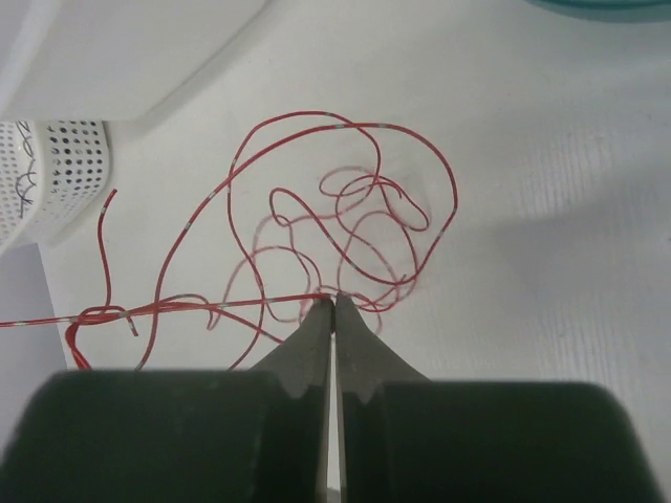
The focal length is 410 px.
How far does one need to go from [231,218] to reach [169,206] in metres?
0.105

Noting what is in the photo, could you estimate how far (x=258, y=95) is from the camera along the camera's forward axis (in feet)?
1.085

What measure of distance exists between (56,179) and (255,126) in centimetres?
26.4

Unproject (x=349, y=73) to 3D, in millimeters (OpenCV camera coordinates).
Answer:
(9, -124, 275)

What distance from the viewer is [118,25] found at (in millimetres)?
249

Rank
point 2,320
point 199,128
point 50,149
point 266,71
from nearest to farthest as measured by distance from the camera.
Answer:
point 266,71, point 199,128, point 50,149, point 2,320

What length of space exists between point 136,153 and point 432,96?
361 mm

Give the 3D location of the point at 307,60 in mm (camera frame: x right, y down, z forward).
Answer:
(-21, -143, 295)

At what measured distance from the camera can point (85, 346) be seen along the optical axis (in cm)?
67.0

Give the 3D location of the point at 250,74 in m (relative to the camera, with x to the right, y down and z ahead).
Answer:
(-0.071, -0.149, 0.333)

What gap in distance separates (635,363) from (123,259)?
539mm

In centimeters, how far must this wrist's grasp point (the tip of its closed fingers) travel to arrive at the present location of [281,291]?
20.7

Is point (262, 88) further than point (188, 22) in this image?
Yes

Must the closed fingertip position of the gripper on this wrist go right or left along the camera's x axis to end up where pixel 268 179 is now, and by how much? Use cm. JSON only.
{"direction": "left", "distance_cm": 5.5}

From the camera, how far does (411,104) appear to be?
0.826 feet

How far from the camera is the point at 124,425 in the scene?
3.0 cm

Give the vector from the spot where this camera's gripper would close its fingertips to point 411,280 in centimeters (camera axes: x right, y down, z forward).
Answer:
(5.1, -0.2, 12.2)

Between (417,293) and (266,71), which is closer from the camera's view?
(417,293)

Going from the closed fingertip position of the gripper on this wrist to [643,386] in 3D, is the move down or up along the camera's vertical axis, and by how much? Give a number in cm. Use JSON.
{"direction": "down", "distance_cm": 4.7}

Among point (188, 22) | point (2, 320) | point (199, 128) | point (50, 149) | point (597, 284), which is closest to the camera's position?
point (597, 284)

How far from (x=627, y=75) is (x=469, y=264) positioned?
11.9cm

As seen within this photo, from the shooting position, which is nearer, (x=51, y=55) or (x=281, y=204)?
(x=51, y=55)

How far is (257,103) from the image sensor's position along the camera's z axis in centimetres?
33.3

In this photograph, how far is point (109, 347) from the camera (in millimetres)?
603

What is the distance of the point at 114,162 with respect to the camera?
499mm

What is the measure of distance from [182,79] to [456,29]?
254 mm

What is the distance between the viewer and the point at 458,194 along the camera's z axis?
242 mm
